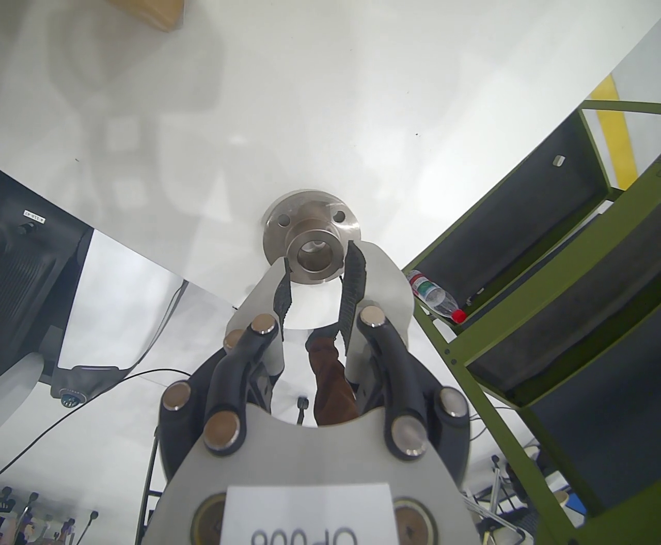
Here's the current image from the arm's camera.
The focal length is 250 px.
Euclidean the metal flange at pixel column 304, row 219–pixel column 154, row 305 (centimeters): 51.7
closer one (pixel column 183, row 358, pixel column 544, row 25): pixel column 544, row 25
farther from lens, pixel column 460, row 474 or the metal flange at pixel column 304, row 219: metal flange at pixel column 304, row 219
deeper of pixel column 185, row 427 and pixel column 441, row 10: pixel column 441, row 10
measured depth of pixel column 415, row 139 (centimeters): 13.5
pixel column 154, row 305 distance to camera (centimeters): 51.1
